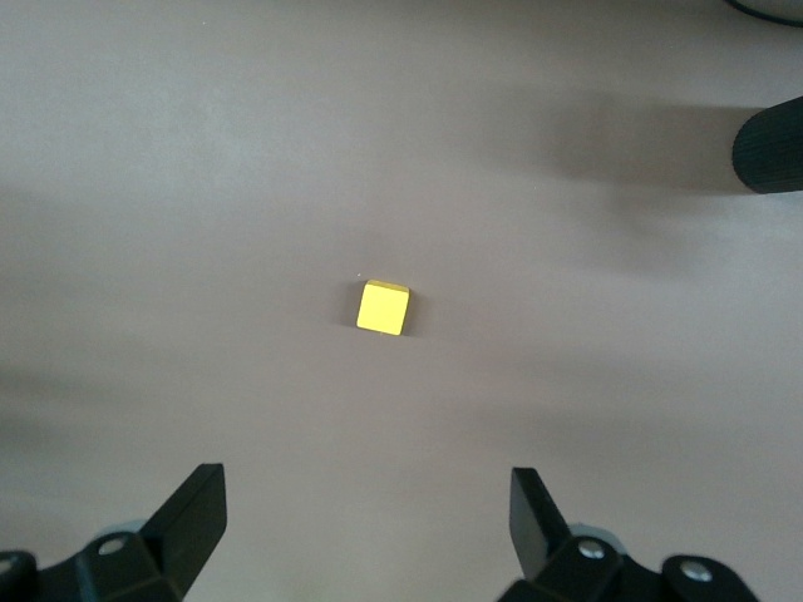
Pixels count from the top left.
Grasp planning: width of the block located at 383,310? 52 mm
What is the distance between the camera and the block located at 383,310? 536 mm
